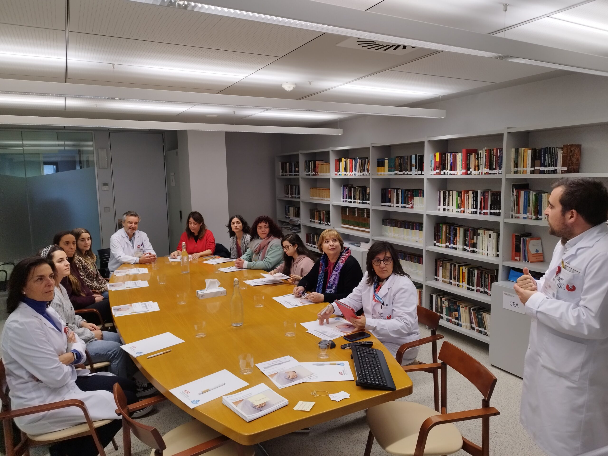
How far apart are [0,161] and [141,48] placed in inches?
199

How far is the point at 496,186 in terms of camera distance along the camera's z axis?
4516 millimetres

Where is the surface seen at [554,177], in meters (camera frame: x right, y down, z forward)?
(2.27, -0.46, 3.73)

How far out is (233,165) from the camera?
26.2ft

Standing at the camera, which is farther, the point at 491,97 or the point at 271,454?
the point at 491,97

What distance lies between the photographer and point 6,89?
273 cm

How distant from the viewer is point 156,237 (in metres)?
7.85

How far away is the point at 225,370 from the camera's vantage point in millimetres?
2143

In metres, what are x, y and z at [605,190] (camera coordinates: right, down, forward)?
(1.49, -0.19, 2.04)

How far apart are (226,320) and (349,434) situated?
117 centimetres

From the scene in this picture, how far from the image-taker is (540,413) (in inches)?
84.9

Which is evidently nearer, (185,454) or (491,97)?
(185,454)

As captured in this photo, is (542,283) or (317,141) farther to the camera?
(317,141)

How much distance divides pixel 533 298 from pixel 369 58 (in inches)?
80.0

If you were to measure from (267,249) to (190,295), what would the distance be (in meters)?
1.44

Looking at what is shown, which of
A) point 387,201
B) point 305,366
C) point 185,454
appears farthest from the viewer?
point 387,201

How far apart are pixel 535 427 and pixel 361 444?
43.2 inches

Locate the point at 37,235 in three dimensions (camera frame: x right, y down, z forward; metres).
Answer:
(-4.35, 0.13, 6.71)

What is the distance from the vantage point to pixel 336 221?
6.70 meters

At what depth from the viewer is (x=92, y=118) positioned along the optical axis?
20.0 feet

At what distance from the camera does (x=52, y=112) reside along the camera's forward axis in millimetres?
5562

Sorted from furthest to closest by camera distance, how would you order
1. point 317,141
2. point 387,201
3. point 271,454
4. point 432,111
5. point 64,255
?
1. point 317,141
2. point 387,201
3. point 432,111
4. point 64,255
5. point 271,454

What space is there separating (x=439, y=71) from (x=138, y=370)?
3788mm
